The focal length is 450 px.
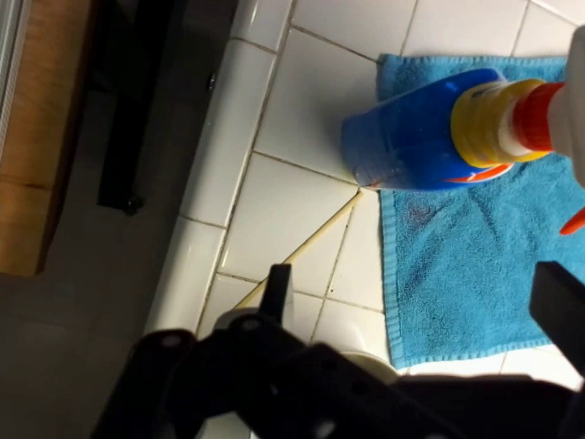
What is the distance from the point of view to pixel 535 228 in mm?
462

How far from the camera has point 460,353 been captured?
463 mm

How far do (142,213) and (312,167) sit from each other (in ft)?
3.252

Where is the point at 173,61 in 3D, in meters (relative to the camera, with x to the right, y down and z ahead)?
(-0.314, -0.423, 1.234)

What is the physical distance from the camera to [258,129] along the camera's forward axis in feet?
1.288

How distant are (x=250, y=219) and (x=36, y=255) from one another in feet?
0.889

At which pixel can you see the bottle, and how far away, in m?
(425, 134), 0.273 m

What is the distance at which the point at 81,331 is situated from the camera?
4.375ft

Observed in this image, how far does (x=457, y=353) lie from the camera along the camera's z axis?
46.2 cm

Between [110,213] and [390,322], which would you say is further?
[110,213]

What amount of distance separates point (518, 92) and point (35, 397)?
1.524 metres

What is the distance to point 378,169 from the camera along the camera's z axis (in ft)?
1.066

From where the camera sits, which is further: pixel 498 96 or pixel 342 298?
pixel 342 298

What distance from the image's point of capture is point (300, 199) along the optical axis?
409 millimetres

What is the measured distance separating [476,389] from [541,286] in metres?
0.074

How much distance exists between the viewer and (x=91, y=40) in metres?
0.513

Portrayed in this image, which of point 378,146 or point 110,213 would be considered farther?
point 110,213

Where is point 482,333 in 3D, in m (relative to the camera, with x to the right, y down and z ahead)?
(0.204, 0.122, 0.463)
